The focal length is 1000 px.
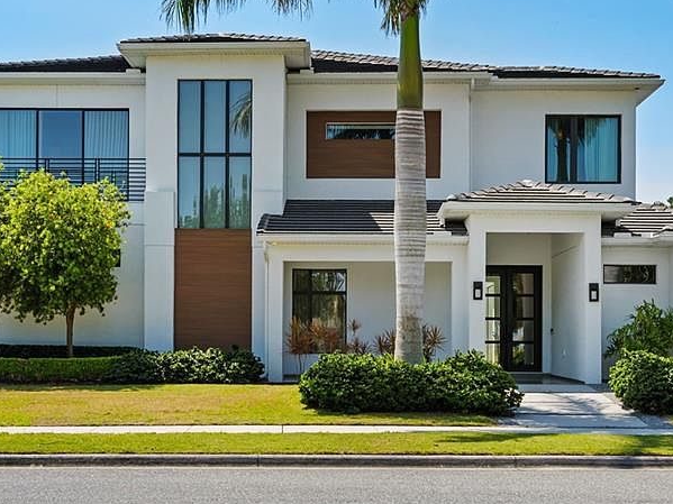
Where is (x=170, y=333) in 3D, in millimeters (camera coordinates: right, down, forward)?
(-3802, 1874, 22800)

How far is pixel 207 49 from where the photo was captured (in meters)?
22.6

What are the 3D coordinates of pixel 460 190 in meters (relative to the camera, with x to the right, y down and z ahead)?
(2.97, -1.49, 24.04)

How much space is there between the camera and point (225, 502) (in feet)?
32.0

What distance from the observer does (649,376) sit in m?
16.2

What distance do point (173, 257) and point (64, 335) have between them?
342 centimetres

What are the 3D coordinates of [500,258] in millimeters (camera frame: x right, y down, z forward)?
(3860, 157, 23599)

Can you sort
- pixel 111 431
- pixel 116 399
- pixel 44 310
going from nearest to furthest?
pixel 111 431
pixel 116 399
pixel 44 310

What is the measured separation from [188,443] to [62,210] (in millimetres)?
9828

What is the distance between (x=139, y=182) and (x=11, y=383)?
18.9ft

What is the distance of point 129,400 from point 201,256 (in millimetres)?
5821

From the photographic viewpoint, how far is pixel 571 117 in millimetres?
24993

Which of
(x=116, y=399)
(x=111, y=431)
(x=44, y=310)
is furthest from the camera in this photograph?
(x=44, y=310)

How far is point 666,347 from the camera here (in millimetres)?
20623

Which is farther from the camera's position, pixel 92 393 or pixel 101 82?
pixel 101 82

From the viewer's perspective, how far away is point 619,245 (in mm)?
21980

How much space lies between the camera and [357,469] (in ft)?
39.7

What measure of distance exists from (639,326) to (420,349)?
20.7 feet

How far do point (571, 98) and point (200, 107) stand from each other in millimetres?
9200

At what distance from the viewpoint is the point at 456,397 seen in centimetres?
1587

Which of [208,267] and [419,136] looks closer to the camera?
[419,136]

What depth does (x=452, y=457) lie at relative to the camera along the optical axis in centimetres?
1248
